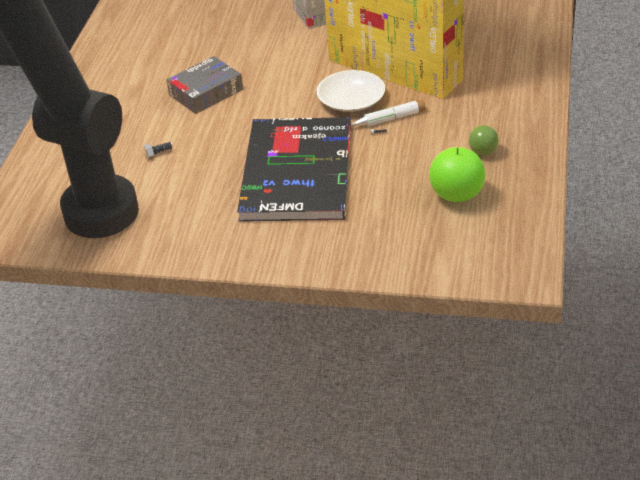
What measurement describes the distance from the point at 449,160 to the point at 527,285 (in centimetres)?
19.2

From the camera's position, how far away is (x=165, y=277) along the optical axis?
1454 millimetres

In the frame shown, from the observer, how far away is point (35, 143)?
1.677 meters

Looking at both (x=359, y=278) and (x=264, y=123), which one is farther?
(x=264, y=123)

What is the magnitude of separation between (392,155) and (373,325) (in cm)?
80.8

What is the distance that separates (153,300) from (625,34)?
1.441 m

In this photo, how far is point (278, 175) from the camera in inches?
61.43

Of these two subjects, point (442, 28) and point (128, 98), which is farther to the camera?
point (128, 98)

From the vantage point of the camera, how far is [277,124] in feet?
5.396

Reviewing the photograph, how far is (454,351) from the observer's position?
7.519 ft

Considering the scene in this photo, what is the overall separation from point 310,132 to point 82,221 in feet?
1.104

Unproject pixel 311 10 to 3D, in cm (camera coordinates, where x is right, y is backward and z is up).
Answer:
(-1.3, -183.3, 35.2)

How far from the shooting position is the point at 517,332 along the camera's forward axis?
231.8 cm

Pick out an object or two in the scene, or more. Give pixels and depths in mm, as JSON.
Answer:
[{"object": "box", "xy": [204, 84], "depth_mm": 1707}, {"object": "bolt", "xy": [156, 149], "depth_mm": 1628}]

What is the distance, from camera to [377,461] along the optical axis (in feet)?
6.920

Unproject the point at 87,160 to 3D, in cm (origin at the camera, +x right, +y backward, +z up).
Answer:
(-28.3, -145.5, 9.7)

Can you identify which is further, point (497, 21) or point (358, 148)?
point (497, 21)

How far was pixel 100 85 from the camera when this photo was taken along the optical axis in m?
1.775
